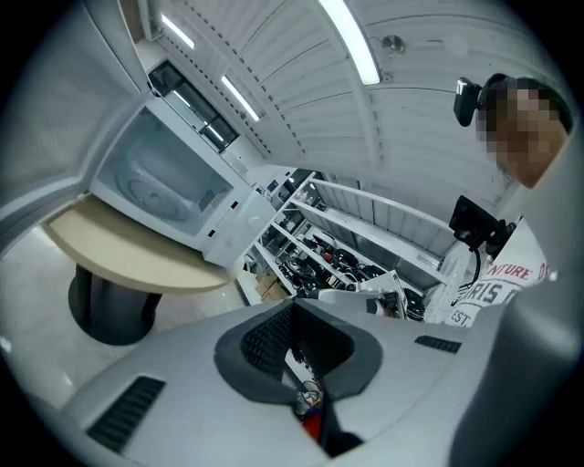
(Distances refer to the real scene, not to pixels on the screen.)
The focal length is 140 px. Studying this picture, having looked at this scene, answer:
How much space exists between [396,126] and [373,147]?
462 mm

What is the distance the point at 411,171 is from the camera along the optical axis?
169.8 cm

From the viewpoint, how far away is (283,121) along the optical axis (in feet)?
8.956

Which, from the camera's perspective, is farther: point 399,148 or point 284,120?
point 284,120

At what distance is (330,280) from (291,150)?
12.024 ft

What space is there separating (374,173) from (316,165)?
5.292ft

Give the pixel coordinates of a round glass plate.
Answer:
(151, 187)

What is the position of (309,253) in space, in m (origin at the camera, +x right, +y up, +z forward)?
(0.181, -0.214, 1.450)

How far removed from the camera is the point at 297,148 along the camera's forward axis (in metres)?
3.317

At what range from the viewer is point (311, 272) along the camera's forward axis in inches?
61.23

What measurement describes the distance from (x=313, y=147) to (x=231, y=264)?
11.057 feet

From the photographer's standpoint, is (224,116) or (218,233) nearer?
(218,233)

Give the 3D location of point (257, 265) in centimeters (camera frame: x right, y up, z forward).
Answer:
(-65.8, -61.9, 251.2)

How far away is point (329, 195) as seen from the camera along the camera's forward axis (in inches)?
82.82

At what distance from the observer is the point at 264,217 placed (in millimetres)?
423

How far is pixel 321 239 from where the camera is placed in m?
1.624

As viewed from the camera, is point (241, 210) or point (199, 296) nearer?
point (241, 210)

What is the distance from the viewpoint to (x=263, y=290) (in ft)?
5.663
